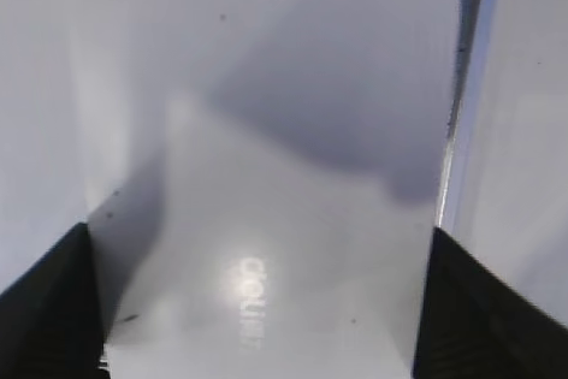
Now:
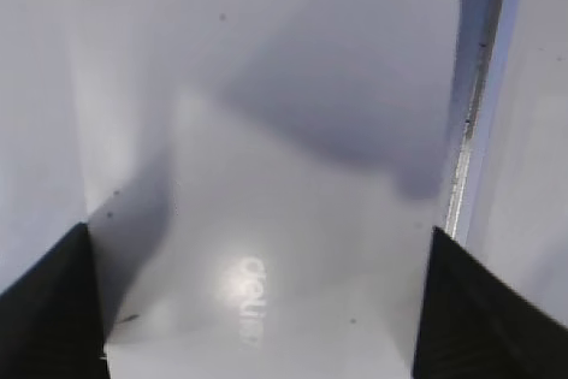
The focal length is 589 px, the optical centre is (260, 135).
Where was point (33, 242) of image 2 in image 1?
[24, 248]
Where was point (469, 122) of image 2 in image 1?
[450, 124]
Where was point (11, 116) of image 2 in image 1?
[1, 123]
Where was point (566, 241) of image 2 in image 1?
[548, 240]
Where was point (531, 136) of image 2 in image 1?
[511, 137]
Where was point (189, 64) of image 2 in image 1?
[167, 68]
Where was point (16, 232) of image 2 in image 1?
[7, 239]
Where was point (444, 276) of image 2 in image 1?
on the gripper
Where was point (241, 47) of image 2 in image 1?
[216, 51]
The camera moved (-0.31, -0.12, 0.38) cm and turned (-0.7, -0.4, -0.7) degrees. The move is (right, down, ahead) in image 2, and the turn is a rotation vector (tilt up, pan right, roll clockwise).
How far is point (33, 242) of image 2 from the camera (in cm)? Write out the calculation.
Same point in image 1: (24, 248)
Lens distortion: small
Corrected for the turn = (24, 248) rotated by (0.7, 0.4, 0.7) degrees = (28, 237)
Parallax in x = 28 - 33 = -5 px, too small to triangulate
Depth by eye ≈ 23.5 cm
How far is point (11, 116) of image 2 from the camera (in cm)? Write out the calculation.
Same point in image 1: (1, 123)
Lens distortion: small
Corrected for the turn = (1, 123) rotated by (0.7, 0.4, 0.7) degrees = (6, 113)
Parallax in x = 6 - 11 = -5 px, too small to triangulate
Depth by eye ≈ 21.1 cm
